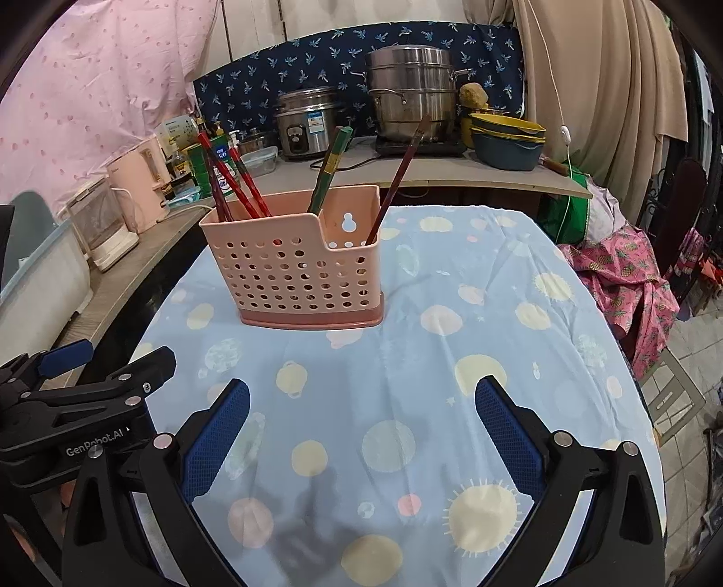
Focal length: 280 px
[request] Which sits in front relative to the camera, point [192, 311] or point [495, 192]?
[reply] point [192, 311]
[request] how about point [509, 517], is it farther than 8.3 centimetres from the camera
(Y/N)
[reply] Y
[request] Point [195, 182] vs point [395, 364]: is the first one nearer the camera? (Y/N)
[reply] N
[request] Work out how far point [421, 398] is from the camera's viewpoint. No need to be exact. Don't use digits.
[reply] twenty-five centimetres
